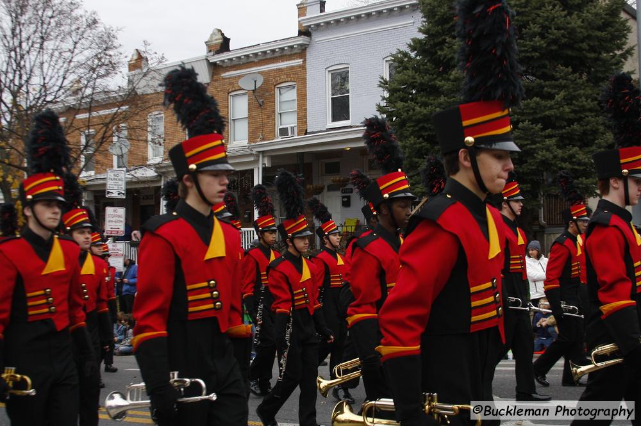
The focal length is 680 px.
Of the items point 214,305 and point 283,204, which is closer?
point 214,305

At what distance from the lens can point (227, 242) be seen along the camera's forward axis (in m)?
4.49

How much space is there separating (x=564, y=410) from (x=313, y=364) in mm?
2865

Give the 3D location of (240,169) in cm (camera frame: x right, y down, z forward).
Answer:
(-306, -166, 2589)

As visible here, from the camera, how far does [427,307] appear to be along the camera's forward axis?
324 cm

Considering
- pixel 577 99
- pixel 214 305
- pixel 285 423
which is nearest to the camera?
pixel 214 305

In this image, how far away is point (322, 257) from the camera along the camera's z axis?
12594mm

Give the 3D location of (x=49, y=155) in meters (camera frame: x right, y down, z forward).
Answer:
(-2.38, -0.50, 5.99)

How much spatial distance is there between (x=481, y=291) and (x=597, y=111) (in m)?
14.9

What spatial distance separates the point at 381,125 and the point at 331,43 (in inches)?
711

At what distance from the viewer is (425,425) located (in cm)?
313

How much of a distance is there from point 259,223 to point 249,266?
768 millimetres

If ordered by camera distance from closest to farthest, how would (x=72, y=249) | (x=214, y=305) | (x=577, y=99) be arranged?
1. (x=214, y=305)
2. (x=72, y=249)
3. (x=577, y=99)

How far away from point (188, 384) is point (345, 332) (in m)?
7.37

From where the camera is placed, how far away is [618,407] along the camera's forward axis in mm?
4820

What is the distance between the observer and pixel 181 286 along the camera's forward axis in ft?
13.7

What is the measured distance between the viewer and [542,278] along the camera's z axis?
1363cm

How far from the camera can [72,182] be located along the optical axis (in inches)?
334

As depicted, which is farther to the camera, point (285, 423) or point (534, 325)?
point (534, 325)

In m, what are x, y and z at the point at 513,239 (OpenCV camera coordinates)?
(2.26, 0.32, 7.98)

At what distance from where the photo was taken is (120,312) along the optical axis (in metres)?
18.1

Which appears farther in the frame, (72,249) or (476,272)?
(72,249)

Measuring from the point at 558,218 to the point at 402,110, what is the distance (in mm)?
6656
